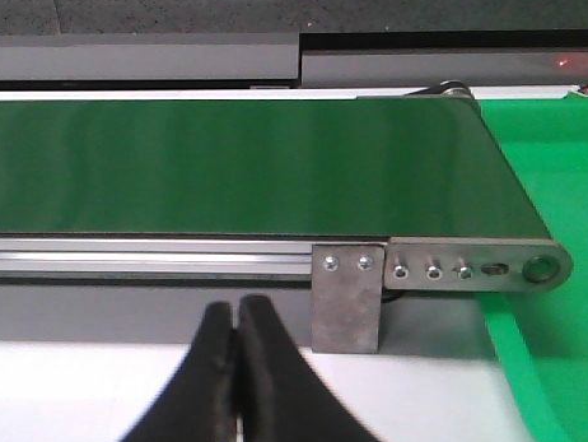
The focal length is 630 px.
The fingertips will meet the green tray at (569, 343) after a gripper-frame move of 0.165 m to the right, 0.119 m down and 0.171 m forward.
